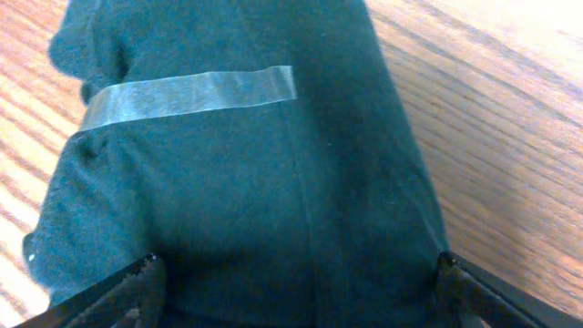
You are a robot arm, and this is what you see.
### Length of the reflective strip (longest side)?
3.4 inches

